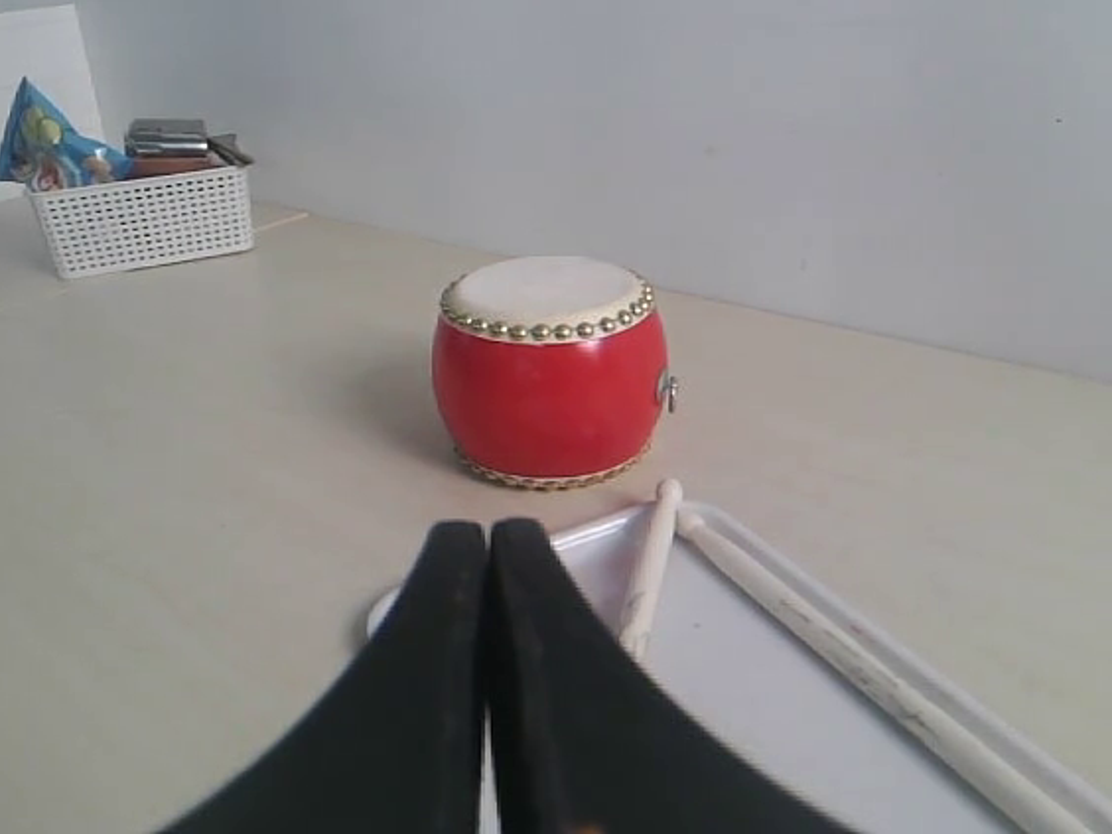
If detections are sorted by top-left-origin y in ascending order, which comes first, the drum or the whitish drumstick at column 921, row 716? Answer: the drum
If the camera were centred on the drum and should pan to centre the whitish drumstick, which pan direction would be an error, left or right? Answer: left
Looking from the camera, where would a wedge on the drum stop it from drifting sideways into the whitish drumstick, right or left? Answer: right
Suppose you tipped the photo onto its side so its top edge faced right. Which of the whitish drumstick or the drum would sit nearer the right edge? Answer: the drum
